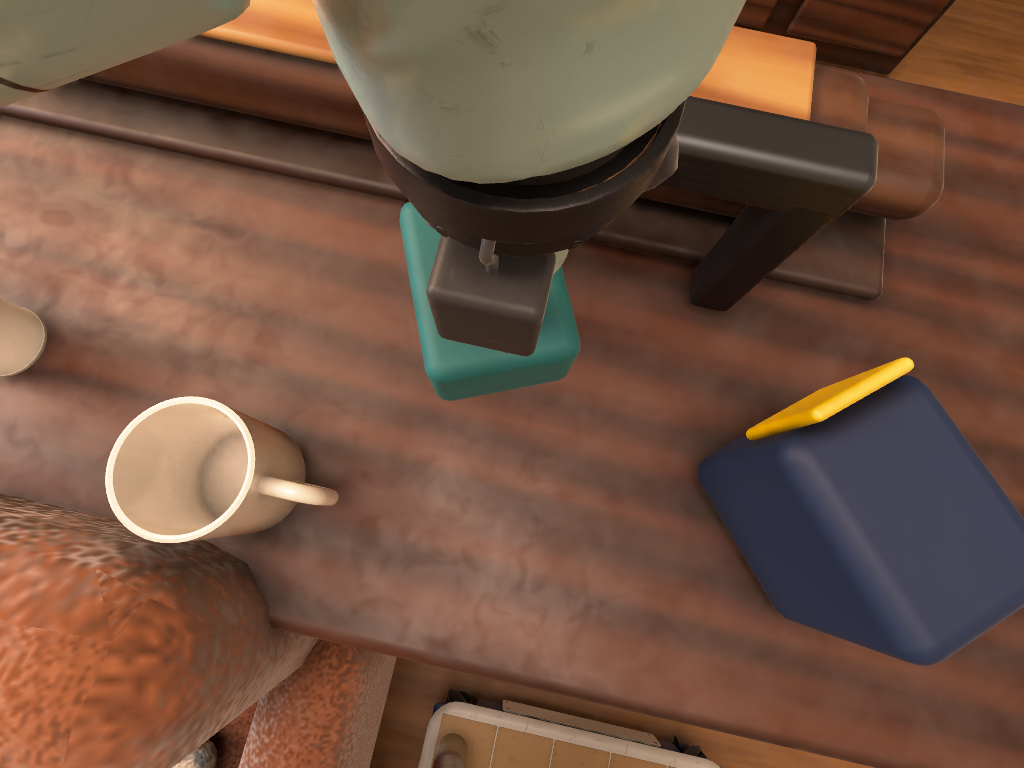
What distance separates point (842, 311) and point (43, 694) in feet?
1.881

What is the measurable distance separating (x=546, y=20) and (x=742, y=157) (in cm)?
25.0

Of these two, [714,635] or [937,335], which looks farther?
[937,335]

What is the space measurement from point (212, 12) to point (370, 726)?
687mm

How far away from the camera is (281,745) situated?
46.0cm

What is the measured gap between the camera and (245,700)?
0.360 m

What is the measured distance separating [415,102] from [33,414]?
483 millimetres

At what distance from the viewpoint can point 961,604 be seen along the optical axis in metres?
0.257

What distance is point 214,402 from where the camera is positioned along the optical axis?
1.027 feet

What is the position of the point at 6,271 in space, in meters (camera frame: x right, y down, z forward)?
(-0.413, -0.092, 0.429)

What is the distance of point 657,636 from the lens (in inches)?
14.94

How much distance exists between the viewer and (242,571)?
36.9cm

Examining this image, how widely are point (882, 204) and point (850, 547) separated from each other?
10.80 inches

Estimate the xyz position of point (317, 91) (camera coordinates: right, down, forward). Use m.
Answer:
(-0.145, -0.218, 0.391)

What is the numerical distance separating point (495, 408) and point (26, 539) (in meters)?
0.293

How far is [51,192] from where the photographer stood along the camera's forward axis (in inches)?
17.62

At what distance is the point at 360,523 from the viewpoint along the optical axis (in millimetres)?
391

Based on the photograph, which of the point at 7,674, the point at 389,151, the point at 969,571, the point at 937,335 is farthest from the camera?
the point at 937,335

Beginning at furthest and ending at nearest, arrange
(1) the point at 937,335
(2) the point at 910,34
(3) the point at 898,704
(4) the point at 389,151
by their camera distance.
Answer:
1. (2) the point at 910,34
2. (1) the point at 937,335
3. (3) the point at 898,704
4. (4) the point at 389,151

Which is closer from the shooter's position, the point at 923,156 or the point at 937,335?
the point at 923,156

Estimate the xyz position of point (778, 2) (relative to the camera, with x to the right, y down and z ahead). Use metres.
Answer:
(0.649, -0.929, 1.280)

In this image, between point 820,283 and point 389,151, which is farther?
point 820,283

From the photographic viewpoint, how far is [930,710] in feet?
1.226
